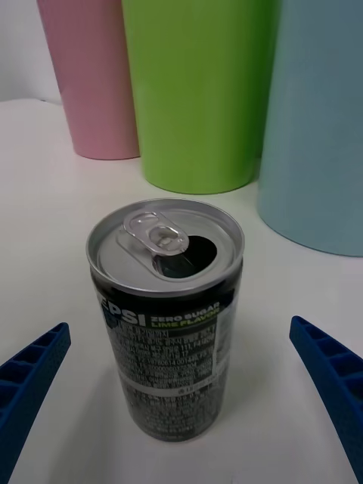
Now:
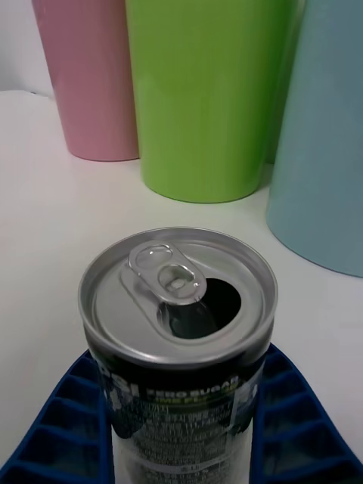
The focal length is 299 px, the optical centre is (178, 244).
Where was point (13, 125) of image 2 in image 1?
[24, 130]
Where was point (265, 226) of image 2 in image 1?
[255, 213]
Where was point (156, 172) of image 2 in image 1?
[154, 166]
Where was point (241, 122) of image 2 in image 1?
[231, 117]
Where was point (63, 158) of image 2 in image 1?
[70, 158]
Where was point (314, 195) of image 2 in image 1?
[296, 180]
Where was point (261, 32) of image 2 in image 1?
[245, 36]
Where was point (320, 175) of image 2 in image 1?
[299, 161]
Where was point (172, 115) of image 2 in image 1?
[168, 113]
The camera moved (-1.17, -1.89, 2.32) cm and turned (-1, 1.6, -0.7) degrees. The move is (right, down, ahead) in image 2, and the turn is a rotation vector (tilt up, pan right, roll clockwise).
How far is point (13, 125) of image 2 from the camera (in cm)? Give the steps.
Same point in image 1: (24, 130)
Lens distortion: small
Without the rotation = (24, 130) rotated by (1, -1.6, 0.7) degrees = (14, 120)
Disparity in y = 120 - 125 = -5 px, too small to triangulate
Depth: about 54.1 cm
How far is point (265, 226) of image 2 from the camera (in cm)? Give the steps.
Same point in image 1: (255, 213)
Lens distortion: small
Without the rotation = (255, 213) rotated by (1, -1.6, 0.7) degrees = (247, 209)
Disparity in x = 247 - 265 = -18 px
Pixels from centre = 247 - 178 = 69 px
Depth = (focal length * move right - pixels from centre * move ahead) / disparity = (299 * (-1.17) - 69 * 2.32) / (-18) = (-349.83 - 160.08) / (-18) = -509.91 / (-18) = 28.3 cm
